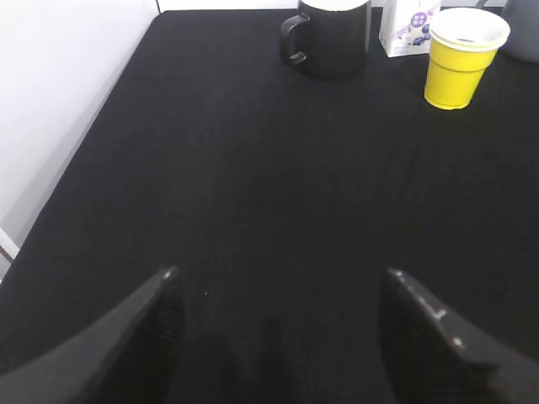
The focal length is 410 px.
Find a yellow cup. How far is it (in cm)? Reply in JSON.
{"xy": [453, 77], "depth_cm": 41.9}
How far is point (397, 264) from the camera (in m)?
0.317
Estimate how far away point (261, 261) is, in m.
0.326
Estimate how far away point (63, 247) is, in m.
0.345
